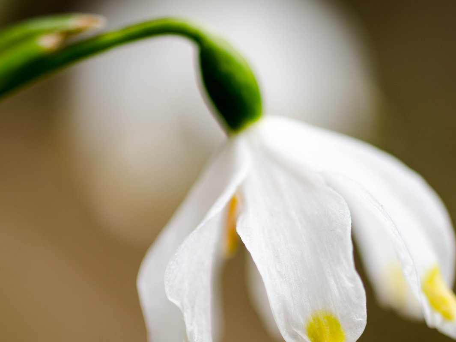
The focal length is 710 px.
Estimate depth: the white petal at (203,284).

5.2 centimeters

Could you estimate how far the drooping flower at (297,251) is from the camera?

5.1 centimeters

